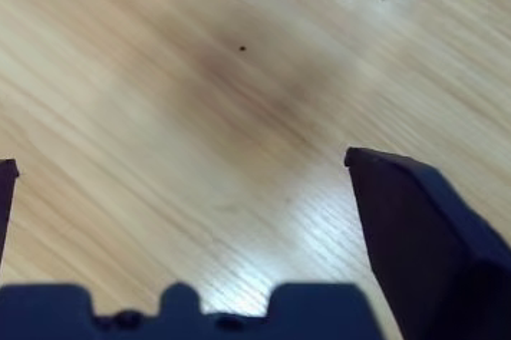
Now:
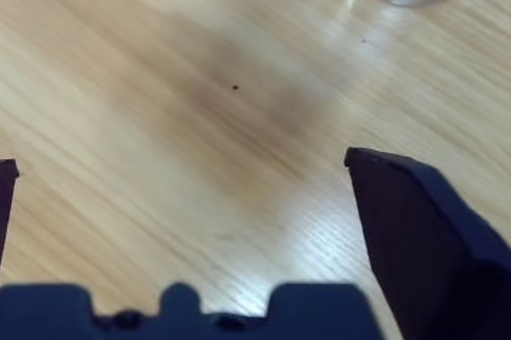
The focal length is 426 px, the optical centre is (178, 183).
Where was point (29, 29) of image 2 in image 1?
out of view
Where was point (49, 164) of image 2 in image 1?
[43, 130]
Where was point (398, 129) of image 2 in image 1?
[416, 96]
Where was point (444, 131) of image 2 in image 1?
[465, 98]
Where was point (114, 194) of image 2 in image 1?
[112, 162]
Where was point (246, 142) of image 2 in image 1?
[253, 108]
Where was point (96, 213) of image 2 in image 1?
[93, 182]
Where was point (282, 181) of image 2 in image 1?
[290, 150]
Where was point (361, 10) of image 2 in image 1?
out of view
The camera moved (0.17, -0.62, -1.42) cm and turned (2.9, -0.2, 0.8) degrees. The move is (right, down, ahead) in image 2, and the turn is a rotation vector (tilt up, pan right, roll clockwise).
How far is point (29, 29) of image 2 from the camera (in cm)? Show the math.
Match in image 1: out of view, so can't triangulate
Depth ≈ 28.3 cm
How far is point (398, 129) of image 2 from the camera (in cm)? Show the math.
Match in image 1: (416, 96)
Lens distortion: small
Without the rotation = (416, 96) rotated by (-2.9, 0.2, -0.8) degrees = (415, 115)
Shift in x = 415 - 398 = 17 px
Pixels from centre = 415 - 178 = 237 px
Depth = (focal length * move right - pixels from centre * move ahead) / shift = (426 * 0.17 - 237 * (-1.42)) / 17 = (72.42 - (-336.54)) / 17 = 408.96 / 17 = 24.1 cm
